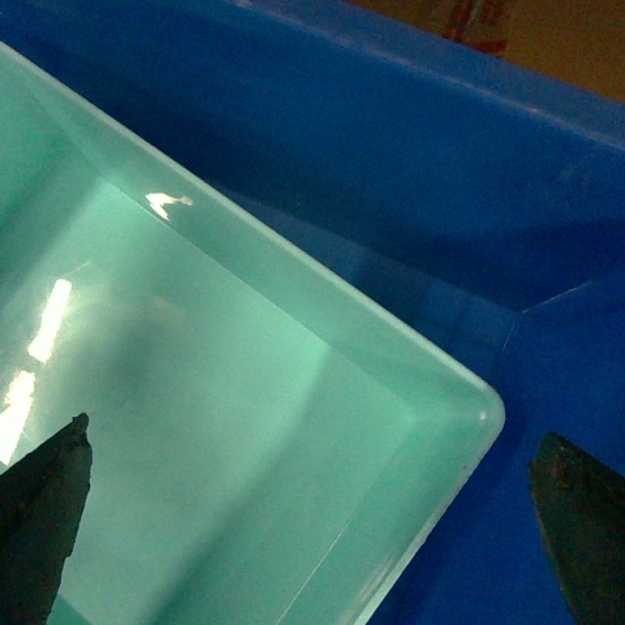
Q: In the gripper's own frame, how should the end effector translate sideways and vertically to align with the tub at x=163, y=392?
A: Left by 7.0 centimetres and down by 12.7 centimetres.
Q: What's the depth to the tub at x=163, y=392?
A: 32.0 centimetres.
